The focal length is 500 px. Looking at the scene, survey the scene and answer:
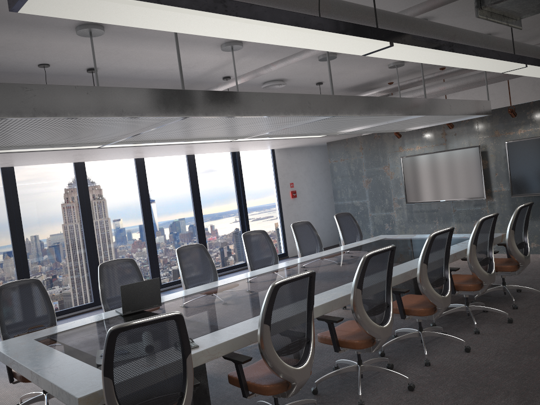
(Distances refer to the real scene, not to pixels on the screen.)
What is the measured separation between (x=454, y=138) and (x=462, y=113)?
10.6 ft

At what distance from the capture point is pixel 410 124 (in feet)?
22.7

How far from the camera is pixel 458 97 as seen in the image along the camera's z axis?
29.9 feet

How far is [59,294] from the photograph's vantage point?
824 centimetres

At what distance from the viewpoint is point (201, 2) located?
2.00m

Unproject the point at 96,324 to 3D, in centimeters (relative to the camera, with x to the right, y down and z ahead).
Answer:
(-149, 105, 428)

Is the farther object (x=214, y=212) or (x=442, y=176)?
(x=214, y=212)

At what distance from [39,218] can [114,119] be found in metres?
5.55

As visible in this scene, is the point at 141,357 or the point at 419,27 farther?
the point at 419,27

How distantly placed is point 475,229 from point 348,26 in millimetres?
3129

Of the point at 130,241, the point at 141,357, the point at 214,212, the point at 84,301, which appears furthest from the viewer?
the point at 214,212

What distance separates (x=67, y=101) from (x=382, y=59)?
544 cm

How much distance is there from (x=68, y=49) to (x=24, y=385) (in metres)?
3.50

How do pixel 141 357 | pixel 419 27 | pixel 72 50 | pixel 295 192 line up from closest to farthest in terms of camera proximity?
1. pixel 141 357
2. pixel 419 27
3. pixel 72 50
4. pixel 295 192

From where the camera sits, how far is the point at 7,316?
442 cm

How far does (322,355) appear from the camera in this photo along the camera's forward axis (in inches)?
195

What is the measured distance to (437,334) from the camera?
4691mm

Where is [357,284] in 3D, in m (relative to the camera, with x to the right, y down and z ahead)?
(0.66, 0.62, 3.75)

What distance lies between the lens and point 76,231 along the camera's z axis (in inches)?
334

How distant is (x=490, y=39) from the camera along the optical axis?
484 cm

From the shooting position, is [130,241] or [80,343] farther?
[130,241]

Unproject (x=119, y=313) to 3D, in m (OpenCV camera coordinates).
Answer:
(-1.38, 1.02, 4.56)

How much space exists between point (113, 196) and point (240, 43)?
459cm
